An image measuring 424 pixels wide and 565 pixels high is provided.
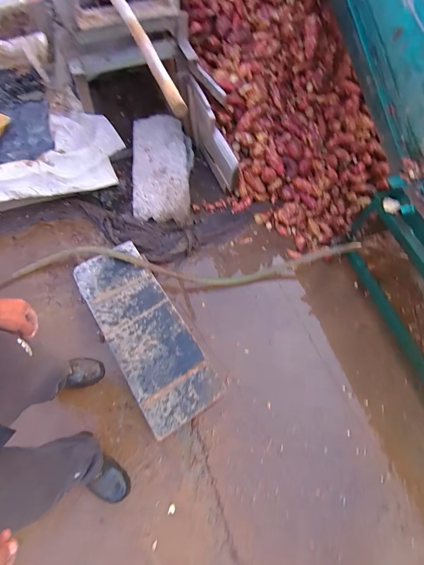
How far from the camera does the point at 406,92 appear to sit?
125.6 cm

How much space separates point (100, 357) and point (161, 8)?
5.186 ft

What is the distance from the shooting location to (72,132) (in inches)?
64.46

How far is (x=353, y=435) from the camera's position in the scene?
1248mm

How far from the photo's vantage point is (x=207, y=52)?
5.377 feet

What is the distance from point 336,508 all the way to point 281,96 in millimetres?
1934

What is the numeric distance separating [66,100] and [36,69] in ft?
2.000

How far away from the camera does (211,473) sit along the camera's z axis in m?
1.158

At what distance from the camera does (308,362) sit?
1403 mm

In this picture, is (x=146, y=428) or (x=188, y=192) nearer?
(x=146, y=428)

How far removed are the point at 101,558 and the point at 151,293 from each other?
38.98 inches

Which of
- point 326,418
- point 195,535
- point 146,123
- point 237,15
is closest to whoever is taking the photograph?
point 195,535

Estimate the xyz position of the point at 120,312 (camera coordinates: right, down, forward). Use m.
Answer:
(-0.411, 0.132, 1.353)

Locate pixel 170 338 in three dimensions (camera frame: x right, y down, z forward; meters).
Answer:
(-0.179, 0.237, 1.290)

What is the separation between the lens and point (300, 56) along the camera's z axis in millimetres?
1627

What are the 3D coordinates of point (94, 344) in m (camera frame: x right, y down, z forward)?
(-0.538, 0.284, 1.392)

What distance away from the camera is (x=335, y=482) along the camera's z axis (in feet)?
3.787

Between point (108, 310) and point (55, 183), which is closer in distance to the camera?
point (108, 310)

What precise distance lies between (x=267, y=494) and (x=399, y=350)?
0.877m

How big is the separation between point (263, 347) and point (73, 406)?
0.868m

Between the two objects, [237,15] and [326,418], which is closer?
[326,418]

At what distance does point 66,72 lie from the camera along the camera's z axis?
191.3 centimetres

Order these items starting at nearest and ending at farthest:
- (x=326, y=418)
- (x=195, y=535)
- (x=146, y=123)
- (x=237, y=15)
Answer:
(x=195, y=535) < (x=326, y=418) < (x=237, y=15) < (x=146, y=123)
